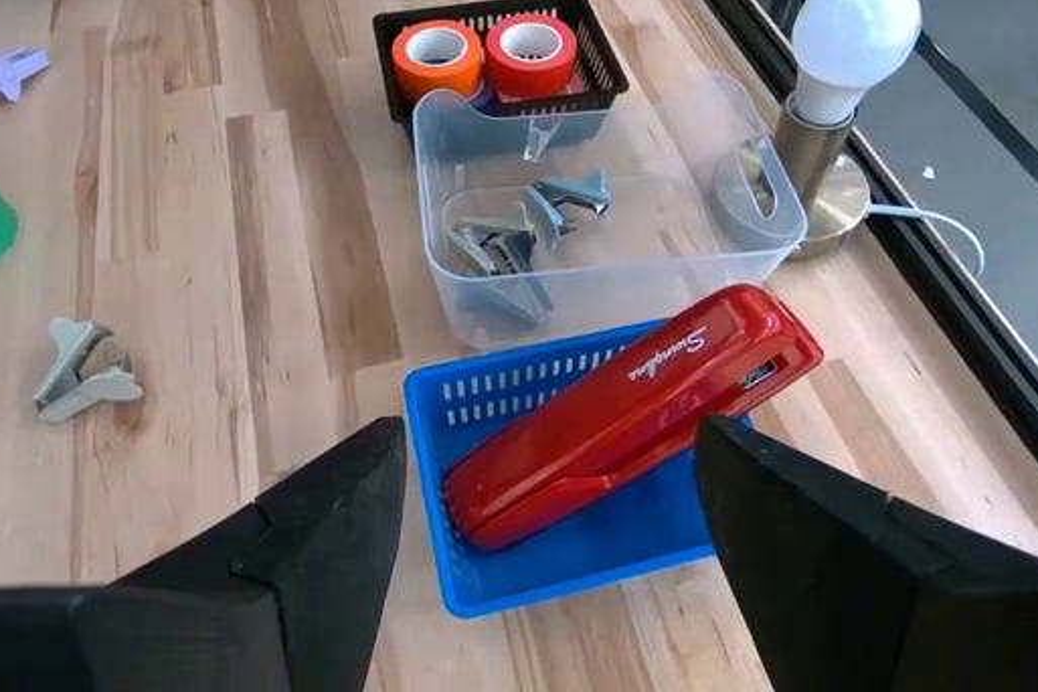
> If the camera may only move in a straight line, which of the orange roll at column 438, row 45 or the red stapler is the shorter trip to bump?
The red stapler
> If this photo were printed on clear film and viewed from the front, would the white bulb be on the right or left of the orange roll?
Right
> Using a depth slice that isolates whichever of the red stapler and the orange roll is nearer, would the slice exclude the orange roll?
Yes
> If crop_x is updated from the red stapler's center x to the orange roll's center x, does the crop move toward the right or left?
Left
